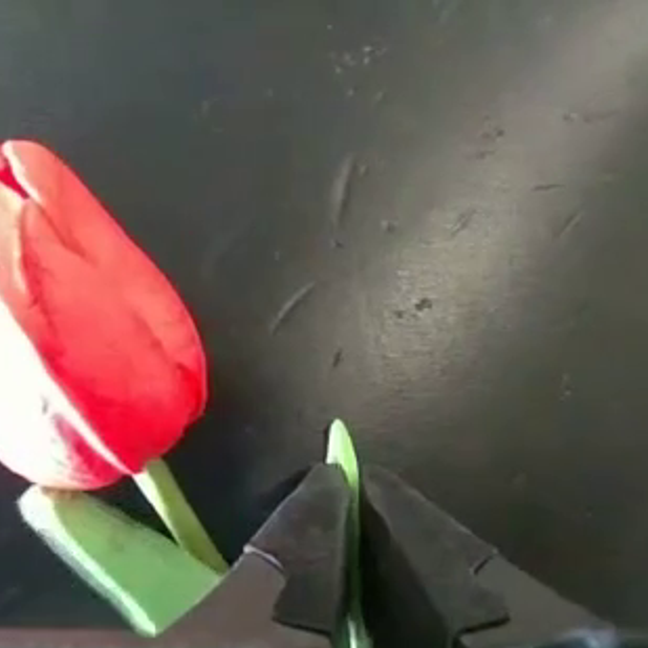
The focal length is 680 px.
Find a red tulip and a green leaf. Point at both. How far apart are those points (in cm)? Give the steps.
Red tulip: pixel (72, 353), depth ≈ 8.5 cm
Green leaf: pixel (137, 569), depth ≈ 9.6 cm
Offset across the image ≈ 3.1 cm
Depth offset = 9.6 − 8.5 = 1.1 cm
Total distance = √(offset across the image² + depth offset²) = √(3.1² + 1.1²) = 3.3 cm
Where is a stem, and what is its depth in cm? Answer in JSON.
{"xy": [156, 483], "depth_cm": 9.9}
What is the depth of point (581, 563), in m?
0.11
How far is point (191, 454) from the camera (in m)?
0.10
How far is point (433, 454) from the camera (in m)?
0.11
